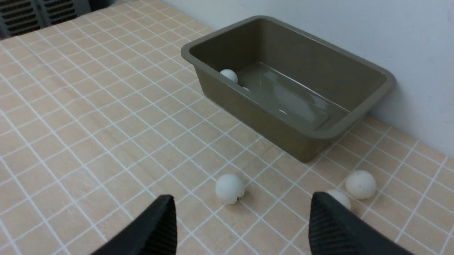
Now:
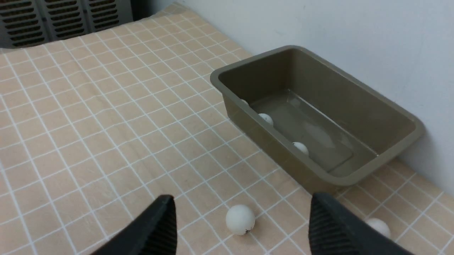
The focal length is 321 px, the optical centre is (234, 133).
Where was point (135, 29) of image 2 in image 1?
[95, 18]
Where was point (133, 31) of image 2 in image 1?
[93, 20]
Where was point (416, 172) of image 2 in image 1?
[391, 126]
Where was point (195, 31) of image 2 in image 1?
[159, 15]
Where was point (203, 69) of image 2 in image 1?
[171, 51]
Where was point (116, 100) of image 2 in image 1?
[85, 89]
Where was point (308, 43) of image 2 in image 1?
[274, 12]
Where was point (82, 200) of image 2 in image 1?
[63, 192]
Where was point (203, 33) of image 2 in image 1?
[167, 16]
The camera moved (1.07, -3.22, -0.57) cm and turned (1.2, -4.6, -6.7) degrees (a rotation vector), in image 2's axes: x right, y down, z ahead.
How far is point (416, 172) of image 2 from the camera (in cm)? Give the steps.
Same point in image 1: (391, 126)
Lens distortion: small
Corrected for the turn = (391, 126) rotated by (-1.2, 4.6, 6.7) degrees = (424, 153)
Shift in y = 153 - 172 = -19 px
Pixels from centre = 153 - 133 = 20 px
Depth = (focal length * move down - pixels from centre * move ahead) / shift = (321 * (-3.22) - 20 * (-0.57)) / (-19) = (-1033.62 - (-11.4)) / (-19) = -1022.22 / (-19) = 53.8 cm
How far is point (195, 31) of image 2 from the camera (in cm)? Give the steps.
Same point in image 1: (159, 15)
Lens distortion: small
Corrected for the turn = (159, 15) rotated by (-1.2, 4.6, 6.7) degrees = (200, 18)
Shift in y = 18 - 31 = -13 px
Pixels from centre = 18 - 133 = -115 px
Depth = (focal length * move down - pixels from centre * move ahead) / shift = (321 * (-3.22) - (-115) * (-0.57)) / (-13) = (-1033.62 - 65.55) / (-13) = -1099.17 / (-13) = 84.6 cm
